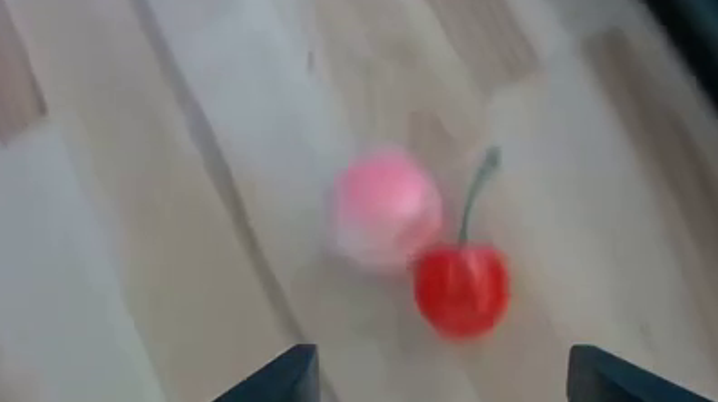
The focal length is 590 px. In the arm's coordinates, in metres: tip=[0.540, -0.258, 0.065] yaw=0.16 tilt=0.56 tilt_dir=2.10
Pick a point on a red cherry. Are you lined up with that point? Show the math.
Red cherry: at (461, 272)
Where the gripper would land: (487, 367)
Offset right in the image ≈ -0.005 m
Offset up in the image ≈ 0.024 m
Image right, in the arm's axes = (cos(yaw), sin(yaw)) = (cos(0.16), sin(0.16)) = (0.987, 0.159)
Image up, in the arm's axes = (-sin(yaw), cos(yaw)) = (-0.159, 0.987)
Move = offset right × image right + offset up × image up = -0.005 × (0.987, 0.159) + 0.024 × (-0.159, 0.987) = (-0.009, 0.023) m
Goal = tip + move = (0.540, -0.258) + (-0.009, 0.023) = (0.531, -0.235) m
Length of the move = √((-0.009)² + 0.023²) = 0.025 m
Lined up (within 0.02 m)? 0.025 ≥ 0.02, so no
